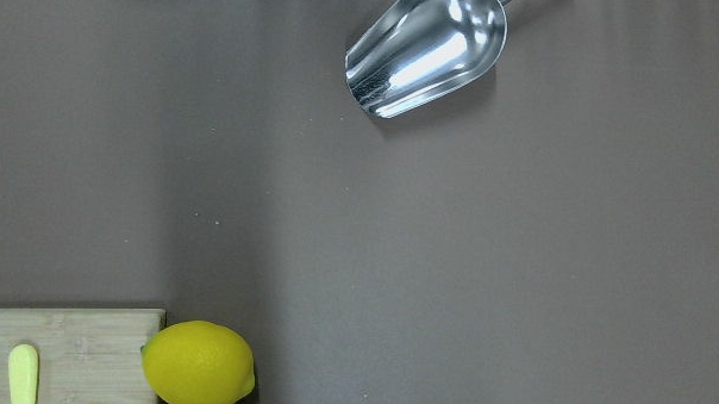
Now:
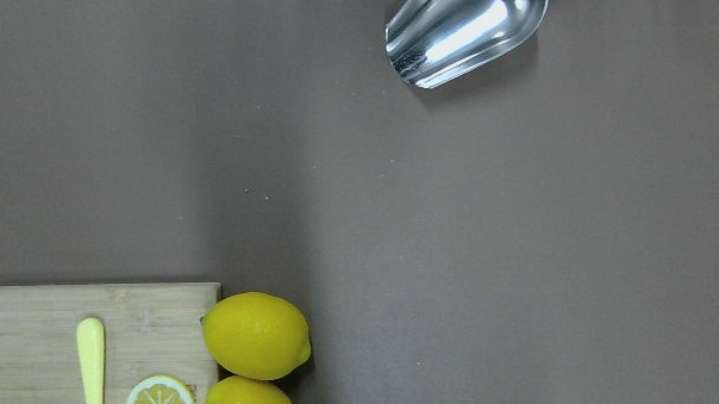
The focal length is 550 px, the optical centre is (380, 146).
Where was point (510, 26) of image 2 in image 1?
[469, 59]
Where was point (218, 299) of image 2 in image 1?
[161, 327]
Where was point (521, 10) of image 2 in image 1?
[481, 43]
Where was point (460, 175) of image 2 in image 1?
[415, 205]
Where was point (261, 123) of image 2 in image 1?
[215, 145]
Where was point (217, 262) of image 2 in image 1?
[162, 288]
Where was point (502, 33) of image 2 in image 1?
[462, 66]
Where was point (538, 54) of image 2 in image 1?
[497, 87]
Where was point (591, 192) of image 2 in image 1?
[544, 226]
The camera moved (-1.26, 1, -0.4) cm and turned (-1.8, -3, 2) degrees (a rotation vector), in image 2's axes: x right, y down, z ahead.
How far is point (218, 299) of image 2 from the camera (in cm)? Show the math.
Match in image 1: (161, 327)
Lens distortion: small
Corrected for the turn = (161, 327) rotated by (1.8, 3, -2) degrees = (202, 312)
Disparity in x = 202 - 218 = -16 px
Pixels from centre = 202 - 380 = -178 px
Depth = (focal length * move right - pixels from centre * move ahead) / disparity = (550 * (-1.26) - (-178) * (-0.4)) / (-16) = (-693 - 71.2) / (-16) = -764.2 / (-16) = 47.8 cm
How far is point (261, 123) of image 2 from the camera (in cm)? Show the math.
Match in image 1: (215, 145)
Lens distortion: small
Corrected for the turn = (215, 145) rotated by (1.8, 3, -2) degrees = (246, 133)
Disparity in x = 246 - 261 = -15 px
Pixels from centre = 246 - 380 = -134 px
Depth = (focal length * move right - pixels from centre * move ahead) / disparity = (550 * (-1.26) - (-134) * (-0.4)) / (-15) = (-693 - 53.6) / (-15) = -746.6 / (-15) = 49.8 cm
